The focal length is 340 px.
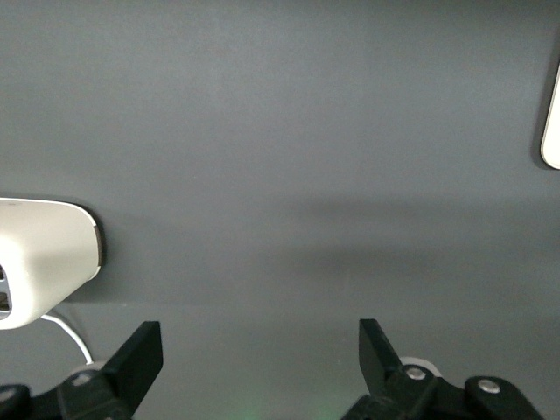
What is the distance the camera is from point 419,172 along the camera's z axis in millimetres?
512

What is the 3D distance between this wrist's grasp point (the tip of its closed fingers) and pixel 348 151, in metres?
0.391

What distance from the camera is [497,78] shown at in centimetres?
47.5

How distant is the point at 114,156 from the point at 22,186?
161mm

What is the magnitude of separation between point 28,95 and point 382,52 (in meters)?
0.515

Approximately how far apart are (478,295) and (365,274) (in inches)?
7.69

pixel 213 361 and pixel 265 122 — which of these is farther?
pixel 213 361

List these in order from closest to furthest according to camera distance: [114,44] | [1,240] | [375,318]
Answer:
[1,240], [114,44], [375,318]

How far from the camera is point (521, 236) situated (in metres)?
0.536

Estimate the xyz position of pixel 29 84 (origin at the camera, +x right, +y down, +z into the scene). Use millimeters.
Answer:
(-368, -188, 488)

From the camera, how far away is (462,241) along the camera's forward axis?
0.540 metres

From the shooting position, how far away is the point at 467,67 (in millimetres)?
472

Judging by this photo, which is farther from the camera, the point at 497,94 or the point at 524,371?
the point at 524,371

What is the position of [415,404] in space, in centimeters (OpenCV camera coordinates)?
(3.6, 5.2, 9.1)

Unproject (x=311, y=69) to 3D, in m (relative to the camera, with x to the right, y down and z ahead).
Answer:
(0.041, -0.203, 0.477)

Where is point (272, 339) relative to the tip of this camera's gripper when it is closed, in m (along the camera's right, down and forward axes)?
(-0.007, 0.159, 0.429)

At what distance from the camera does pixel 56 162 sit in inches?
20.39

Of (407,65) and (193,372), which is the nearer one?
(407,65)

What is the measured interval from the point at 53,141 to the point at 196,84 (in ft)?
0.777

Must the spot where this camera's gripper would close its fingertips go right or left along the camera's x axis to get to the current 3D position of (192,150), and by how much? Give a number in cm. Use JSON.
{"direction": "left", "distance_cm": 12.6}

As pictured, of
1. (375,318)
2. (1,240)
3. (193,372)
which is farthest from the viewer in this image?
(193,372)

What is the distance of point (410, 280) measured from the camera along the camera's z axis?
55.9 cm

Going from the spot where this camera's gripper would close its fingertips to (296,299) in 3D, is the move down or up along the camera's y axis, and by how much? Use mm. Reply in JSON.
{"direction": "down", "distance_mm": 83}

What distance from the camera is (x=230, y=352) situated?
602 mm

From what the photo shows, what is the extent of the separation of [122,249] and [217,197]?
0.603 ft

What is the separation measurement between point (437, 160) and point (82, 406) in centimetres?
52.1

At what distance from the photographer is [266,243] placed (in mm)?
547
